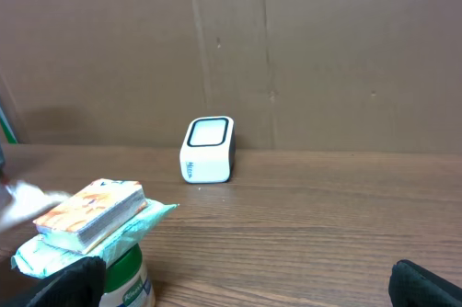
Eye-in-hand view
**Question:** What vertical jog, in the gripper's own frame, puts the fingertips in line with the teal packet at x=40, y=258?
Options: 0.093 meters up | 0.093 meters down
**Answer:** 0.093 meters down

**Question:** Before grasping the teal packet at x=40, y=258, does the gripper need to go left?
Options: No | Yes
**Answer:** Yes

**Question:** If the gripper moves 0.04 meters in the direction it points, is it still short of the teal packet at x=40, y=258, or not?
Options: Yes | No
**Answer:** Yes

